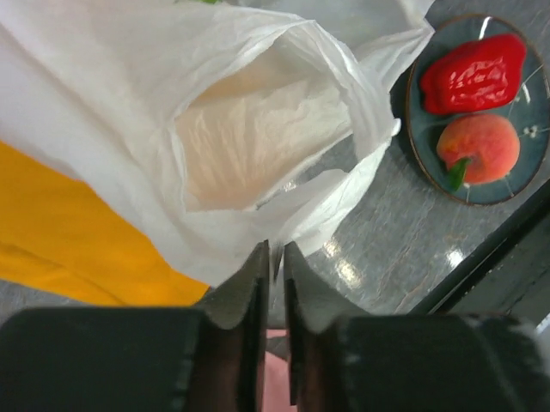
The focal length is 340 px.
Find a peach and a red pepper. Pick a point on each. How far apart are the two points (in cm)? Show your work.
Peach: pixel (478, 143), depth ≈ 32.0 cm
Red pepper: pixel (476, 77), depth ≈ 31.4 cm
Gap across the image ≈ 6.2 cm
Depth gap = 32.0 − 31.4 = 0.6 cm
Straight-line distance = √(gap across the image² + depth gap²) = √(6.2² + 0.6²) = 6.2 cm
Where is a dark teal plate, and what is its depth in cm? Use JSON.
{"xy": [528, 112], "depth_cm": 40.7}
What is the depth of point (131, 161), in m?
0.187
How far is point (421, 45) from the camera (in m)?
0.238
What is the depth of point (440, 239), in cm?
39.7
